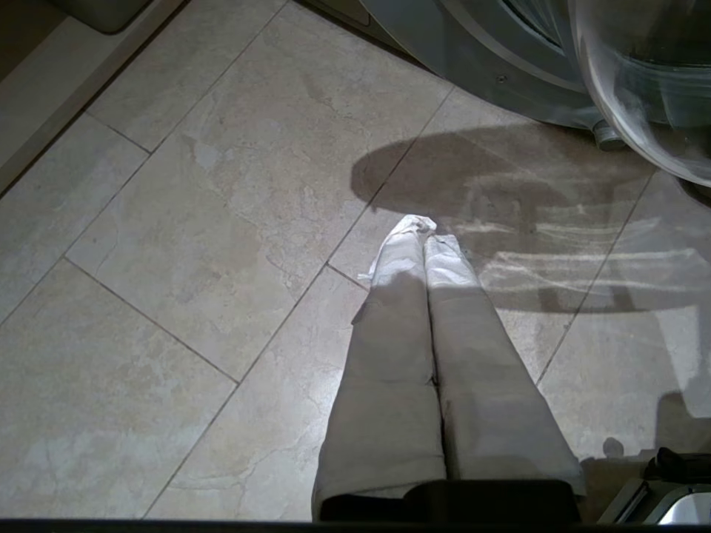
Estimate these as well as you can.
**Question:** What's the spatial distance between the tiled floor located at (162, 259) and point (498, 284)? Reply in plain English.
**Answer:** approx 490 millimeters

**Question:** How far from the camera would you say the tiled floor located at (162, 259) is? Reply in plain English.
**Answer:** Around 721 millimeters.

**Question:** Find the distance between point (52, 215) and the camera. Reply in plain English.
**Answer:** Point (52, 215) sits about 755 millimeters away.

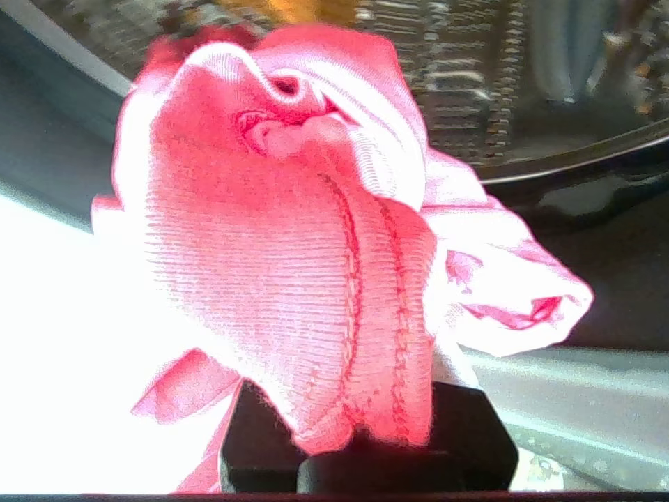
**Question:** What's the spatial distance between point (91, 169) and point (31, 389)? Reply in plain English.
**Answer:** approx 460 millimeters

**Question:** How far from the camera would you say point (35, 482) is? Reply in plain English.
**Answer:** Around 556 millimeters.

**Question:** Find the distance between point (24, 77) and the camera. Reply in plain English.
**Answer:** Point (24, 77) sits about 247 millimeters away.

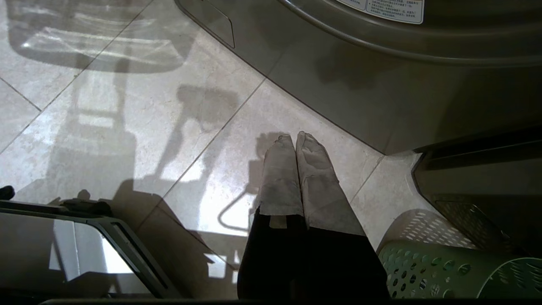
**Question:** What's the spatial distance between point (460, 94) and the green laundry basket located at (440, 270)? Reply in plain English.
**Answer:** approx 253 millimeters

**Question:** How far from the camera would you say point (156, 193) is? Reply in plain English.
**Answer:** Around 606 millimeters.

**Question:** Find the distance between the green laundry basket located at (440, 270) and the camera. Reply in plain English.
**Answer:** The green laundry basket located at (440, 270) sits about 395 millimeters away.

